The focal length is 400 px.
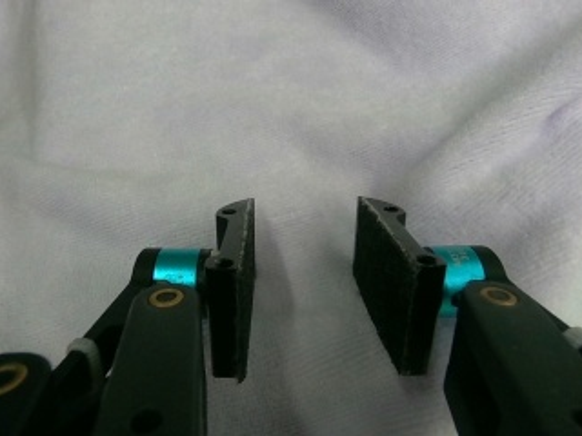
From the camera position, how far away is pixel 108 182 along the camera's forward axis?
13.5 cm

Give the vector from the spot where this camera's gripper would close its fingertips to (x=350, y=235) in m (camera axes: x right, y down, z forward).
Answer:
(0.016, -0.001, 0.008)

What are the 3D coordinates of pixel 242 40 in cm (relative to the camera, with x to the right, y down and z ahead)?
(-2.1, -7.7, 17.0)

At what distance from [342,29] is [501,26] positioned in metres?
0.059

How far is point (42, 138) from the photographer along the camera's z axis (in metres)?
0.160

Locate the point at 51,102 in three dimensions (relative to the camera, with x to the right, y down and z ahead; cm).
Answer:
(-10.4, -5.0, 16.4)

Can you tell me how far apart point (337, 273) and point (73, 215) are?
0.299 feet

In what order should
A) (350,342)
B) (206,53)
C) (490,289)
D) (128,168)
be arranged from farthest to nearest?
(206,53) → (128,168) → (350,342) → (490,289)

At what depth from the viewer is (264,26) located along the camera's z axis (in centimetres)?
17.1

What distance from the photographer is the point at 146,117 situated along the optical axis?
16.0 centimetres

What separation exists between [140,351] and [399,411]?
70 mm

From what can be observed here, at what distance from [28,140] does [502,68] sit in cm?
19.2

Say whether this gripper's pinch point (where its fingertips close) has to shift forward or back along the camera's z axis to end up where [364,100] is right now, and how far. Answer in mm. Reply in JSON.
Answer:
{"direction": "forward", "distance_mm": 34}

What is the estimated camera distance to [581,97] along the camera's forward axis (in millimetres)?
137

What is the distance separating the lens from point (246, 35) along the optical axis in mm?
171

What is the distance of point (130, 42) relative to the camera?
0.172 metres

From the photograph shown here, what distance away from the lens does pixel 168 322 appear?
0.061 metres

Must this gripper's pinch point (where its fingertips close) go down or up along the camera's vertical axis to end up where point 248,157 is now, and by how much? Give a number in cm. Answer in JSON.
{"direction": "up", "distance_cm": 2.9}

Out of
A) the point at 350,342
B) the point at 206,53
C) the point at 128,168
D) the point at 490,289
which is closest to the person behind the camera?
the point at 490,289

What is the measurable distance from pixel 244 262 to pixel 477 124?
0.097 metres

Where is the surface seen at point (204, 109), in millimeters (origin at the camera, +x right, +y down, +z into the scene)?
(-36, -44, 160)

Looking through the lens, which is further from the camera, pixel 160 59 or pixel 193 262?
pixel 160 59

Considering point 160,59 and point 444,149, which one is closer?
point 444,149

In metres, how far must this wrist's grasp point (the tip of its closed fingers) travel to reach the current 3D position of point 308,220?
0.014

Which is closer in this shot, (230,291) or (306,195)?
(230,291)

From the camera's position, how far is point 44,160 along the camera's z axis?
0.514 feet

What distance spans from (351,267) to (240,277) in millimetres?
53
